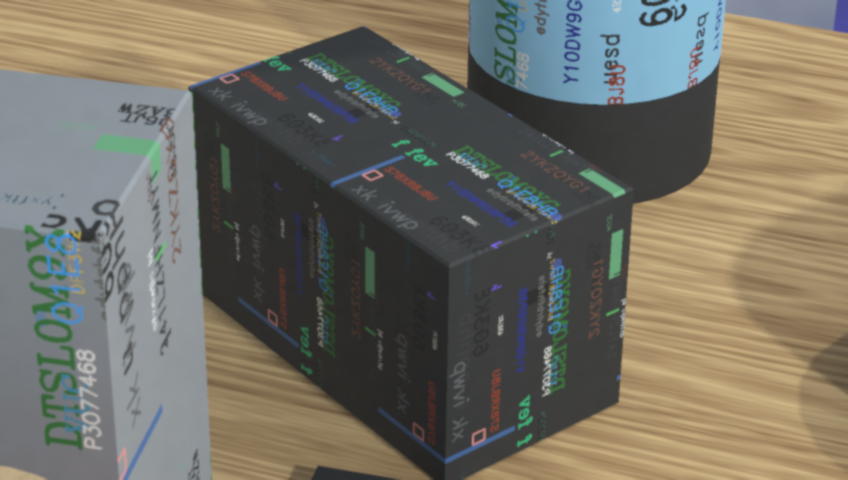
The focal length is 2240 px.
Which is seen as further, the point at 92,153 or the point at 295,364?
the point at 295,364

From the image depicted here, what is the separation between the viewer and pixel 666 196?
2.536 feet

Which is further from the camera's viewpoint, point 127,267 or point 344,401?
point 344,401

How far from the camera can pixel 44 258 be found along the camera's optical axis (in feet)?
1.459

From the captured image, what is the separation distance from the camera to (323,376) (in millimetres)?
671

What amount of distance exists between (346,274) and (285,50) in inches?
9.37

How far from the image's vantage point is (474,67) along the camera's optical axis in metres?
0.773

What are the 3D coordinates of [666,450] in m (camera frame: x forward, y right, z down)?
(0.653, 0.071, 0.061)

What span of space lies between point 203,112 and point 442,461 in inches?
5.18

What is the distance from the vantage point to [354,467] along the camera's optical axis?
0.645 m

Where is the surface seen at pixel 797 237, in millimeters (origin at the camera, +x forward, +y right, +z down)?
(752, 125, -1)

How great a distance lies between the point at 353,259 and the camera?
63.4 cm

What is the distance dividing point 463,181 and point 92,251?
20.6 centimetres

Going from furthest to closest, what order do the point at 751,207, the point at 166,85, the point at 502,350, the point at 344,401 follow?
the point at 166,85, the point at 751,207, the point at 344,401, the point at 502,350

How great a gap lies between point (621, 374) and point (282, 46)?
0.242 meters

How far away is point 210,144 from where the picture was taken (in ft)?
2.229

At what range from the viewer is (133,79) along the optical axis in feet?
2.756
